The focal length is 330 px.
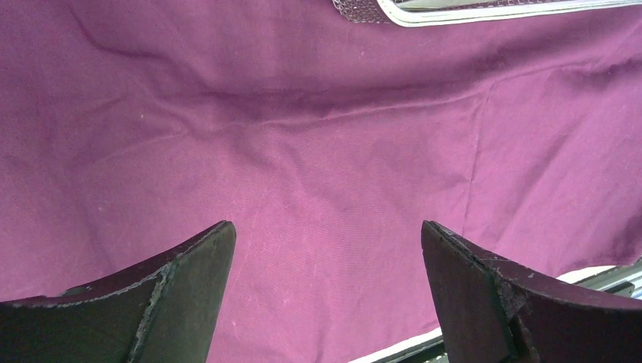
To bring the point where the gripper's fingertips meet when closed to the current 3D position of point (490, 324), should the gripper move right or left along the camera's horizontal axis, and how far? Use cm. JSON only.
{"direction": "right", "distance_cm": 4.3}

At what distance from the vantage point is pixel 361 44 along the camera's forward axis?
0.739 ft

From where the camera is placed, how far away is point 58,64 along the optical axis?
17.1 cm

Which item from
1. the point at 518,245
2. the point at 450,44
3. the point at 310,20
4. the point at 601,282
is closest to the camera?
the point at 310,20

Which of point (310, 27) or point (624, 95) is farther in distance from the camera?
point (624, 95)

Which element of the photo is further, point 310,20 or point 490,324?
point 310,20

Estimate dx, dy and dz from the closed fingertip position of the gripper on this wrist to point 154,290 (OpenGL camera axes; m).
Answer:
(-0.043, -0.008, 0.069)

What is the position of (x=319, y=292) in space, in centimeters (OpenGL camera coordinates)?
(-0.7, -10.2, -30.1)

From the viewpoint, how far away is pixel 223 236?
0.435ft

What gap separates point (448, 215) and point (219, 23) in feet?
0.855

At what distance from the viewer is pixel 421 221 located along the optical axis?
0.315 m

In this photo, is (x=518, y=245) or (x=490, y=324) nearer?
(x=490, y=324)

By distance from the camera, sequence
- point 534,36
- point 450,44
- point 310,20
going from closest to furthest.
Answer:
point 310,20
point 450,44
point 534,36

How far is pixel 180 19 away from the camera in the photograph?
0.599 ft

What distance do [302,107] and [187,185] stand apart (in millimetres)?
94

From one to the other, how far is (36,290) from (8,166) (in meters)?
0.085

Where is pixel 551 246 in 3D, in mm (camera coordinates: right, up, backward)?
(295, -85, -424)

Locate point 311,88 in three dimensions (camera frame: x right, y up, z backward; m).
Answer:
(-0.010, 0.064, -0.225)

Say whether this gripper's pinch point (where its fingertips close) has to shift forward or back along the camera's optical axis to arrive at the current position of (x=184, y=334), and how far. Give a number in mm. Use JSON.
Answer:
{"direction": "back", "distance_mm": 52}

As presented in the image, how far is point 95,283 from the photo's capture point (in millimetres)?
76

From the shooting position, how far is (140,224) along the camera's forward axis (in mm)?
217

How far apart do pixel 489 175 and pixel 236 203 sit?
24.6cm

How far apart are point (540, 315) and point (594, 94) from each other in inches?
14.86

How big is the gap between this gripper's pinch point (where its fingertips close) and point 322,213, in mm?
119

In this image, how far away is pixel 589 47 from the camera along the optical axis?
30.4 centimetres

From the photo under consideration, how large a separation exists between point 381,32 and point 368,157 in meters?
0.093

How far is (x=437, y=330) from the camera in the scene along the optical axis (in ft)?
1.320
